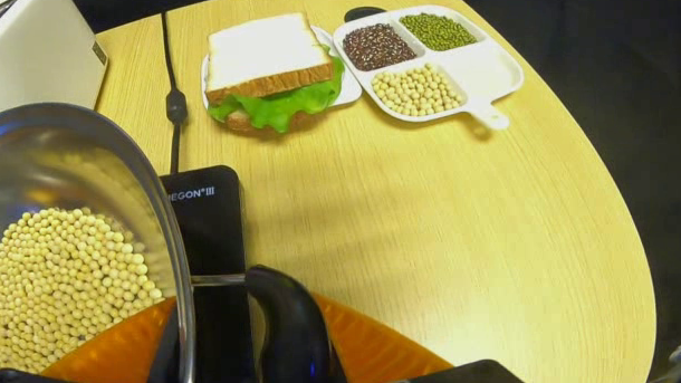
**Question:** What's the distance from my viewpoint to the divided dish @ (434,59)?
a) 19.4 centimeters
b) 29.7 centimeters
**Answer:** b)

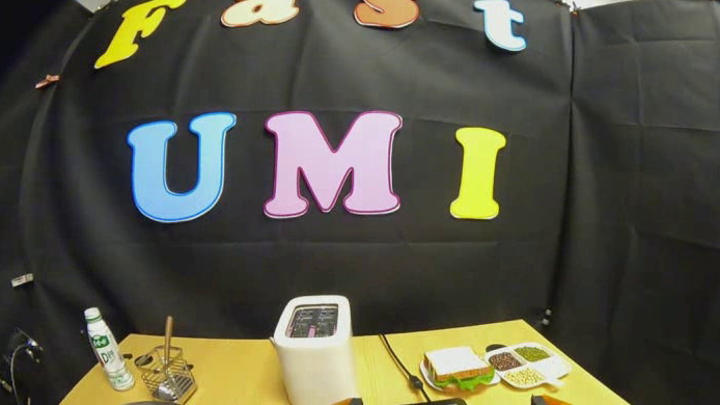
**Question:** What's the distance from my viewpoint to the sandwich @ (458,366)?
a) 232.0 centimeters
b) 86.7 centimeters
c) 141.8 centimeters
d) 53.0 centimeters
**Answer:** d)

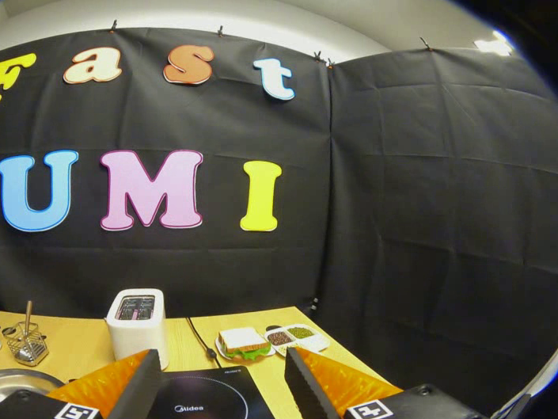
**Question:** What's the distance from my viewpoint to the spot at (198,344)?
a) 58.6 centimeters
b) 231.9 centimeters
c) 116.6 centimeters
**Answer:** a)

